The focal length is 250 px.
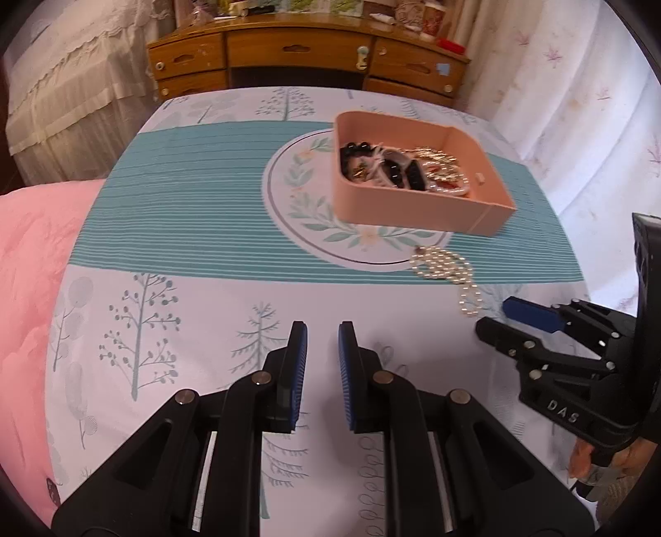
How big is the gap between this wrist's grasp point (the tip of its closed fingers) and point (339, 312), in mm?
55

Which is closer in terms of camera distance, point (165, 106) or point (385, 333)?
point (385, 333)

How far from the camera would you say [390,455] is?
0.050 meters

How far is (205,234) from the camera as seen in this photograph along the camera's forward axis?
208 mm

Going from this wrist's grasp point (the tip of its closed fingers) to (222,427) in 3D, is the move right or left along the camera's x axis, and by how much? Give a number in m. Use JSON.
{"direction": "left", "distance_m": 0.027}

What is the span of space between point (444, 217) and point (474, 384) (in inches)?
5.84

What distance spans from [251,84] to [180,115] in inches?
24.31

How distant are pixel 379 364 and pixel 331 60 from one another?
92.0 cm

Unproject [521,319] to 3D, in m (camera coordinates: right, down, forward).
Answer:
(0.161, 0.049, 0.158)

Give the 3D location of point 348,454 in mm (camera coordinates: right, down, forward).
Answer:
(16, 130, 133)

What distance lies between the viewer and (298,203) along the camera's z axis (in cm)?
23.1

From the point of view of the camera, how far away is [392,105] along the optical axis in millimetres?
362

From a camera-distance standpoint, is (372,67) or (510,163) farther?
(372,67)

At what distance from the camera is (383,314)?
186 millimetres

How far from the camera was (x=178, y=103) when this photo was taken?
1.101 ft

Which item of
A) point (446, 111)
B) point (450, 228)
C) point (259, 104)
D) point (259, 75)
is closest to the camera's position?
point (450, 228)

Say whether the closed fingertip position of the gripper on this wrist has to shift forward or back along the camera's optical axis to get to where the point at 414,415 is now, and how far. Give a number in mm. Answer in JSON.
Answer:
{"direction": "back", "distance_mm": 71}

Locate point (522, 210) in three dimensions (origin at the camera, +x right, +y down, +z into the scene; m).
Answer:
(0.275, -0.069, 0.270)

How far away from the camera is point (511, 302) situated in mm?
166

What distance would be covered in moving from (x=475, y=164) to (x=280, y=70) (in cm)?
79.2

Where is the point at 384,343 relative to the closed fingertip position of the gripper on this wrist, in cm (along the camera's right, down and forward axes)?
(4.4, 2.6, 4.3)

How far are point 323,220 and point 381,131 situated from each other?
0.470ft

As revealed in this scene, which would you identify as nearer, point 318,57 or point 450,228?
point 450,228

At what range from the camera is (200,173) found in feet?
0.801

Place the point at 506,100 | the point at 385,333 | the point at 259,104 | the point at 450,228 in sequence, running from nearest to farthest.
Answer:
the point at 385,333
the point at 450,228
the point at 259,104
the point at 506,100

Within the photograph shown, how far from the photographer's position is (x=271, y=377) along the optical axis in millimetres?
80

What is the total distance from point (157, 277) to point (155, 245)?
0.034 metres
